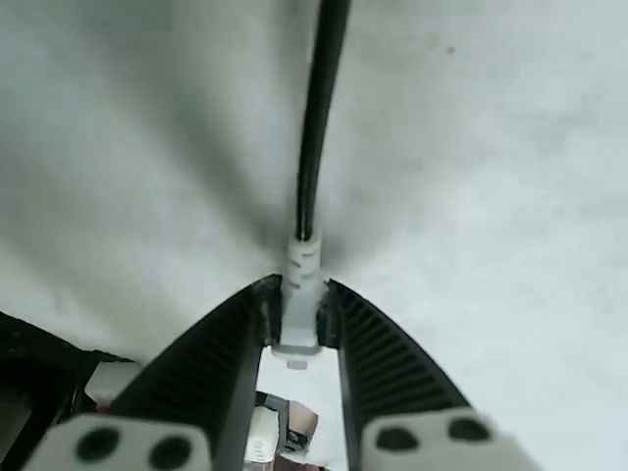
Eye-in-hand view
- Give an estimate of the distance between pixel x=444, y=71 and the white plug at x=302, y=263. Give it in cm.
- approx. 5.7 cm
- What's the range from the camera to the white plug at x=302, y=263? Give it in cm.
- approx. 11.4 cm
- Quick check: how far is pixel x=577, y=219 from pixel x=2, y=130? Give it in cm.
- approx. 14.1 cm
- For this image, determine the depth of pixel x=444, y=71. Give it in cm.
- approx. 7.9 cm
